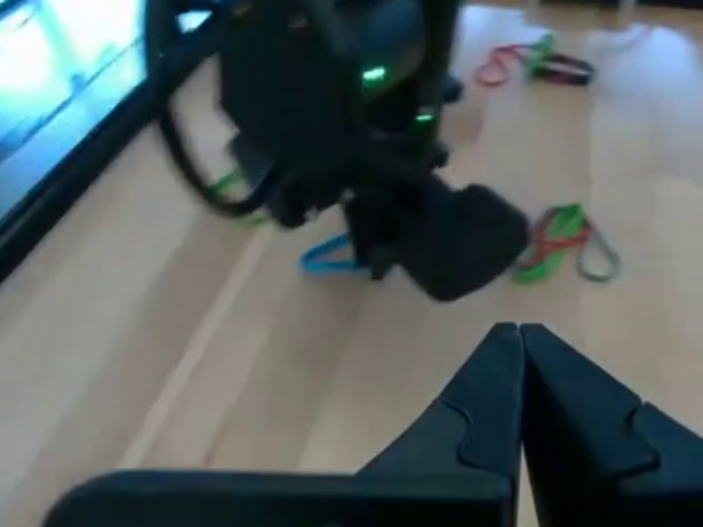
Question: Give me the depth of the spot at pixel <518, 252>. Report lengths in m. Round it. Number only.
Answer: 0.30

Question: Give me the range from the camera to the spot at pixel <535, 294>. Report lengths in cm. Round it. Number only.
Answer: 38

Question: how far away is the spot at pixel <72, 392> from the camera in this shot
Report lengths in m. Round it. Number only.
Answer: 0.37

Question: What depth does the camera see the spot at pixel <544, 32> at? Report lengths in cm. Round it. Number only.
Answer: 60

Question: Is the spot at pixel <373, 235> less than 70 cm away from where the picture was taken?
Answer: yes

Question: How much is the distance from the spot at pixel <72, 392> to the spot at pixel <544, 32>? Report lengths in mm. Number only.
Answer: 530

